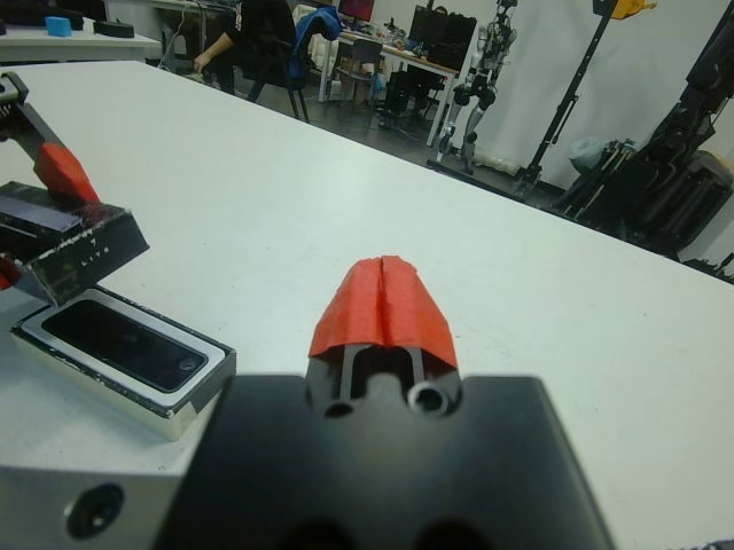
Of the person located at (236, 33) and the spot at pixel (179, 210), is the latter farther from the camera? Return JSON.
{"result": false}

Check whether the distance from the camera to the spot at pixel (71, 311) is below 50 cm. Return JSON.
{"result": true}

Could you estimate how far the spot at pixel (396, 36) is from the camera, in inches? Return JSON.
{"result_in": 121.0}

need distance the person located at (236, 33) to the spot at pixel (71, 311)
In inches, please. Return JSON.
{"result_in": 109.8}

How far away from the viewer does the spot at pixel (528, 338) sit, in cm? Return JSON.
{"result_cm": 29.9}

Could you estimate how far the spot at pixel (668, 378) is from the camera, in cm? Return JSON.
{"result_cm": 30.3}

